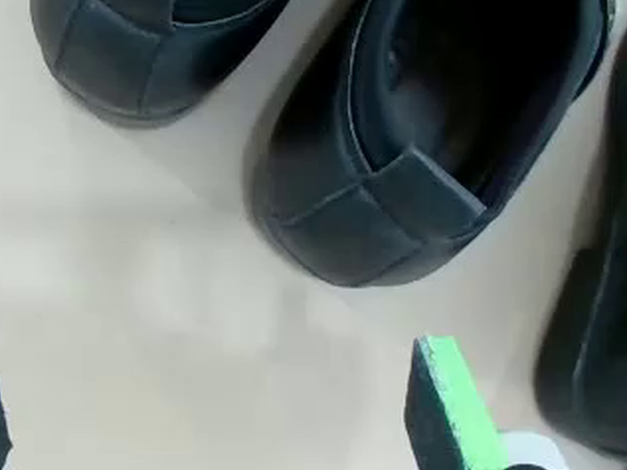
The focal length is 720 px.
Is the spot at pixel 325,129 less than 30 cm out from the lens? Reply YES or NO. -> YES.
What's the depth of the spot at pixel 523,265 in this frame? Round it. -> 29 cm.
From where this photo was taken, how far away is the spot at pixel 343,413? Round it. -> 26 cm.
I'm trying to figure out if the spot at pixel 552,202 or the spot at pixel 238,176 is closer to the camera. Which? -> The spot at pixel 238,176.
